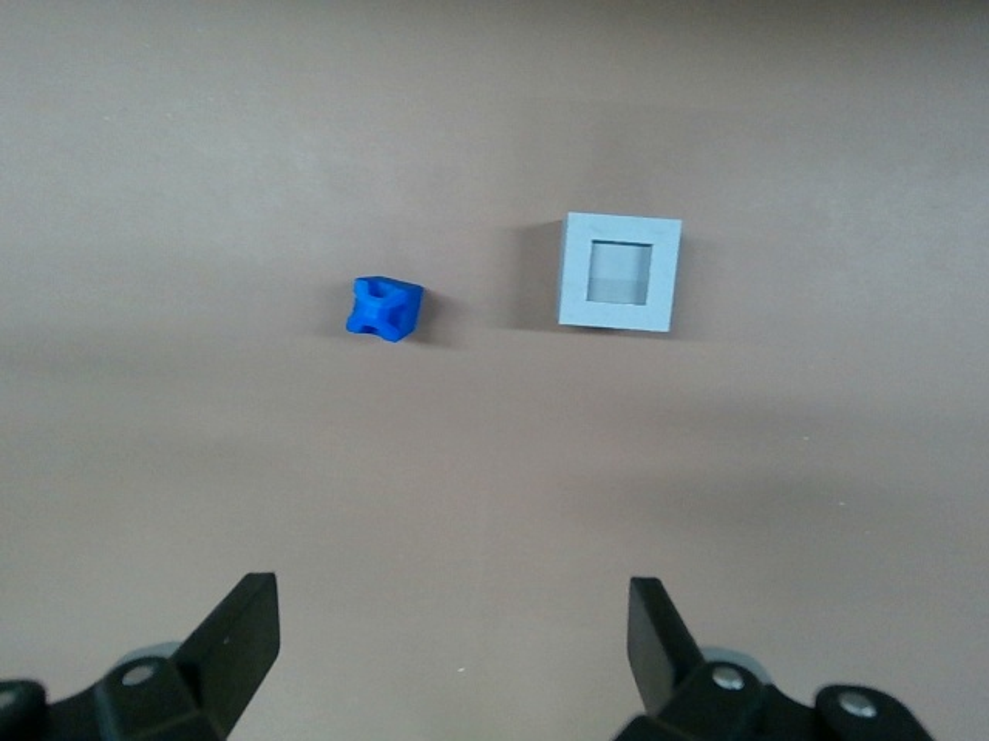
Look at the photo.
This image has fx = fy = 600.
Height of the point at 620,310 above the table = 6.5 cm
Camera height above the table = 56.5 cm
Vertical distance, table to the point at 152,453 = 0.0 cm
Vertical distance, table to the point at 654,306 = 6.7 cm
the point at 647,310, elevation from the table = 6.7 cm
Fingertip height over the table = 41.9 cm
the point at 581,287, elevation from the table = 6.7 cm
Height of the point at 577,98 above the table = 0.0 cm
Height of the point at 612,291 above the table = 6.2 cm
